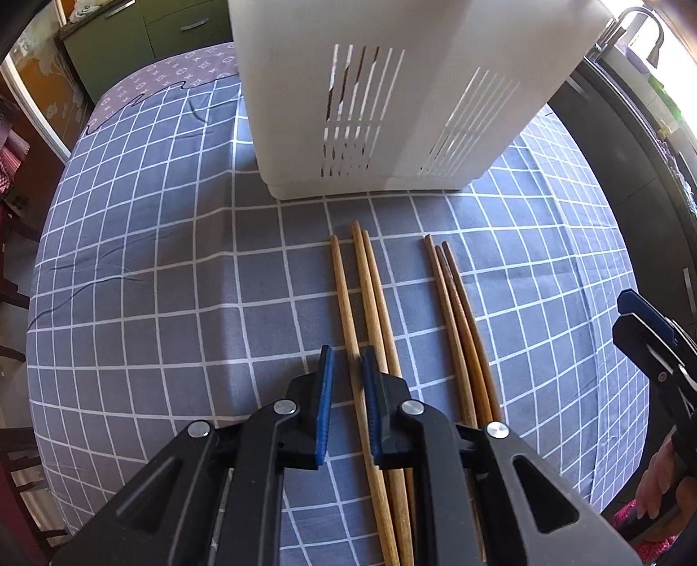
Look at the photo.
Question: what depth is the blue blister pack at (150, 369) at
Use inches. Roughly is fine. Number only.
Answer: not visible

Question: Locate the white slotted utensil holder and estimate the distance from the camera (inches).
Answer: (394, 106), 4 inches

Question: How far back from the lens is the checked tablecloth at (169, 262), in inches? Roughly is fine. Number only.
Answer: 5

